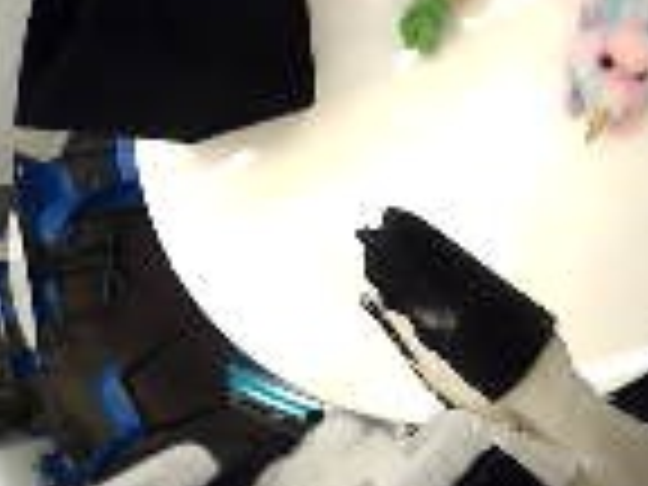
Input: please estimate depth for the round white table at (591,222)
Round it. Don't use digits.
Output: Twenty-five centimetres.
Input: How far does the camera sit from the point at (186,132)? Round it. Don't use digits.
Output: Forty-five centimetres.
Input: Which object, the black container at (164,6) or the point at (56,114), has more distance to the camera?
Output: The point at (56,114).
Input: Is it the point at (591,15) or the point at (470,60) that's closer to the camera?
Output: The point at (591,15).
Input: Tell me the distance from the viewpoint to the point at (519,11). Round it. Don't use digits.
Output: Twenty-five centimetres.
Input: I'm trying to tell which is farther from the camera, the point at (96,294) or the point at (150,290).
Output: The point at (96,294).
